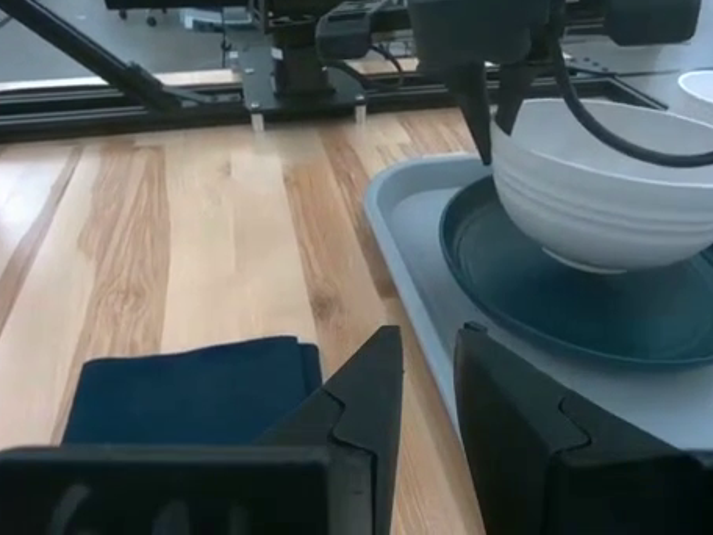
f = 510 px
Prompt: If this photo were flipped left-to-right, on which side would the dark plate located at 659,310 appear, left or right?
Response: left

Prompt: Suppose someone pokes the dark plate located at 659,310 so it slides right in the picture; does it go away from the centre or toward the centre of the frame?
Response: away from the centre

